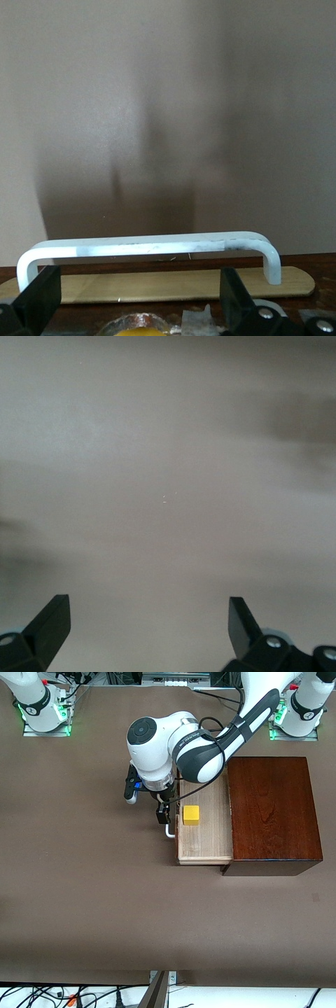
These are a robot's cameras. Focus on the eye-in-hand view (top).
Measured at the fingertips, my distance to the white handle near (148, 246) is 0.017 m.
